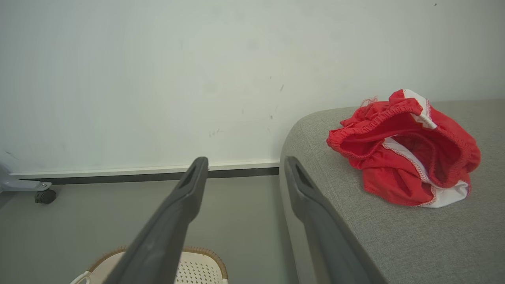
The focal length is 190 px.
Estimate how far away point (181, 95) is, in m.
0.563
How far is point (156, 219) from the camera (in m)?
0.072
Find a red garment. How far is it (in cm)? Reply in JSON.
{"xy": [402, 142], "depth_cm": 25.1}
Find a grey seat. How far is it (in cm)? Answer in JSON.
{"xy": [430, 245], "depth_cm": 18.4}
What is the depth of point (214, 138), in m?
0.652
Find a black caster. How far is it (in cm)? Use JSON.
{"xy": [44, 196], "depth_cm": 66.5}
